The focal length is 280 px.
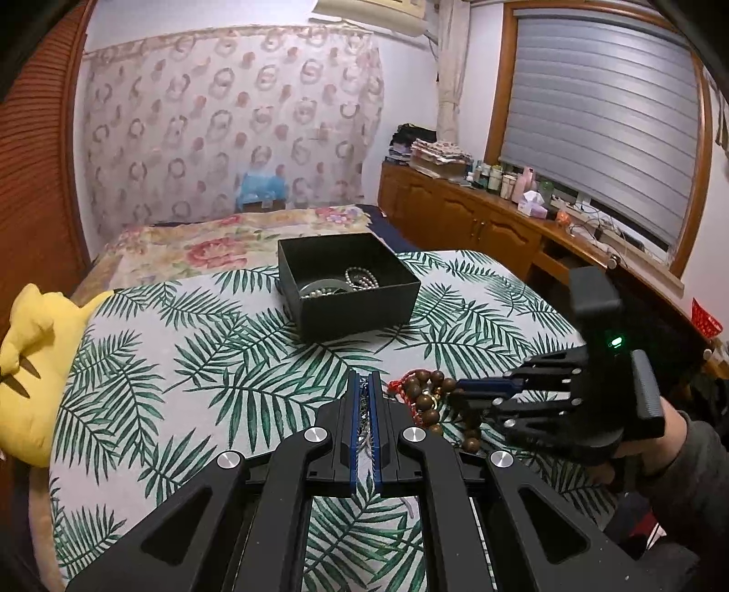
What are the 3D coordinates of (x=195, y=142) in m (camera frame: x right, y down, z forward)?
(-1.158, -1.151, 1.410)

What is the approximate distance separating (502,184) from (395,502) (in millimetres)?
1896

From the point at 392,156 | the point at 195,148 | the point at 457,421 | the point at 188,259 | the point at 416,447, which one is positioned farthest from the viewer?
the point at 392,156

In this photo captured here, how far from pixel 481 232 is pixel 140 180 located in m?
2.272

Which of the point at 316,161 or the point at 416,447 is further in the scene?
the point at 316,161

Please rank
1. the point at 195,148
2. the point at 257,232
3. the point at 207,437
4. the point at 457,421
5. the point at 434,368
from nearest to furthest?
the point at 207,437 → the point at 457,421 → the point at 434,368 → the point at 257,232 → the point at 195,148

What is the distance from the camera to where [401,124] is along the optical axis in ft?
6.396

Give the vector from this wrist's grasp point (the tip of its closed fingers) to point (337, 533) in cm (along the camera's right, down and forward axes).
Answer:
(-1.7, 11.2, 1.0)

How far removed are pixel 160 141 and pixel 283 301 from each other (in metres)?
1.959

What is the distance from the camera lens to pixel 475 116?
162.3 centimetres

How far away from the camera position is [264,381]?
0.231 metres

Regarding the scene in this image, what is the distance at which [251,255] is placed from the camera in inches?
39.64

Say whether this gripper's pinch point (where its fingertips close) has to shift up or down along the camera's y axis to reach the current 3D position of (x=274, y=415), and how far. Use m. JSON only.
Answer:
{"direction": "down", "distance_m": 0.050}

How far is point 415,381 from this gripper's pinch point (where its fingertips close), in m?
0.120

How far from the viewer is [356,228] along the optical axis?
4.396 ft

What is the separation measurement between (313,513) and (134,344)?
0.252 m

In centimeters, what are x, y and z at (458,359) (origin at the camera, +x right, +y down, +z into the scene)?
(10.0, 5.3, 28.5)

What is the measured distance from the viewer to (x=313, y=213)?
1.412m

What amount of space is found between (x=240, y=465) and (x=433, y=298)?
1.116 ft

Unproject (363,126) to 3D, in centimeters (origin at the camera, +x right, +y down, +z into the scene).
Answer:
(-0.9, -141.6, 183.8)

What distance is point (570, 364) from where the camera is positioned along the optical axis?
0.626 feet

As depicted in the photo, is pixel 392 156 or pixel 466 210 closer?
pixel 466 210

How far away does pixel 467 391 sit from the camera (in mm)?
221

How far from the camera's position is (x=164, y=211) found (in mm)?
1563

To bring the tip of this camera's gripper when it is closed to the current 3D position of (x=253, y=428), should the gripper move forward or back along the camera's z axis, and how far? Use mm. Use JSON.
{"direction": "forward", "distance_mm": 63}

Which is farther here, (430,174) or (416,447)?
(430,174)

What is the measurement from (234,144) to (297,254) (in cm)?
184.1
